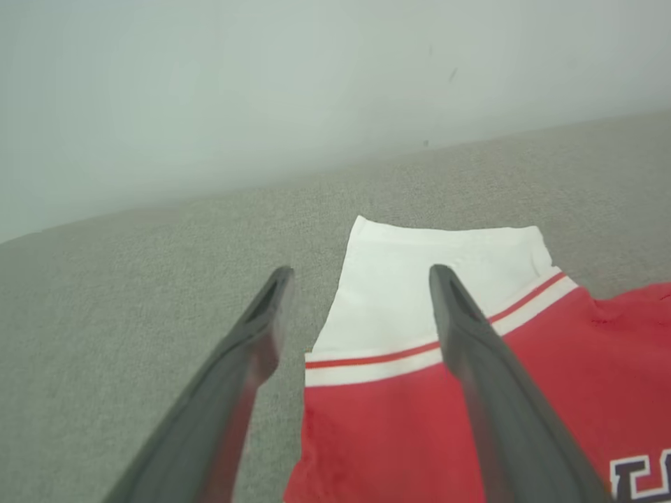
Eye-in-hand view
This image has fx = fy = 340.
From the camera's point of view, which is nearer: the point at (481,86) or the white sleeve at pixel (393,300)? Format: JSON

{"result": "white sleeve at pixel (393,300)"}

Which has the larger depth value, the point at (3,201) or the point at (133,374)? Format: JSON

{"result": "point at (3,201)"}

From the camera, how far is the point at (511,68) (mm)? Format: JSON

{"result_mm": 449}

